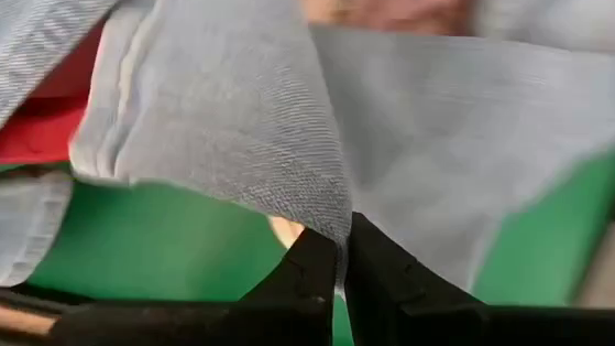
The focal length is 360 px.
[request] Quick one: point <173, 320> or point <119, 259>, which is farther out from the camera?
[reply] Farther: point <119, 259>
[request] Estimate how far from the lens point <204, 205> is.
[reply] That's 13.0 inches.
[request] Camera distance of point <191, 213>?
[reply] About 13.0 inches.
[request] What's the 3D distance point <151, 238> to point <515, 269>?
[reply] Roughly 14.3 inches in a straight line.
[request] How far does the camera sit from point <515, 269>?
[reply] Somewhere near 14.5 inches.
